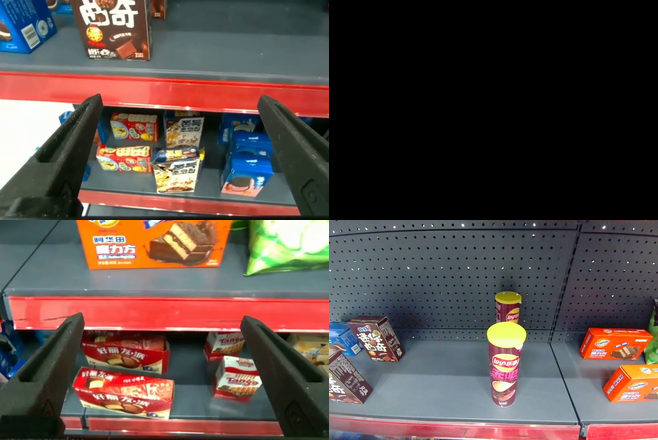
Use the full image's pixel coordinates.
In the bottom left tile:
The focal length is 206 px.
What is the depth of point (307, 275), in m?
0.267
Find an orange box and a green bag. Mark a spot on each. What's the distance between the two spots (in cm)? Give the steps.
Orange box: pixel (150, 239), depth ≈ 25.1 cm
Green bag: pixel (297, 239), depth ≈ 24.6 cm
Offset across the image ≈ 17.7 cm
Depth offset = 25.1 − 24.6 = 0.5 cm
Total distance = √(offset across the image² + depth offset²) = √(17.7² + 0.5²) = 17.7 cm
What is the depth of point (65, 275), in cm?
27.0
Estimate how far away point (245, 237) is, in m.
0.338
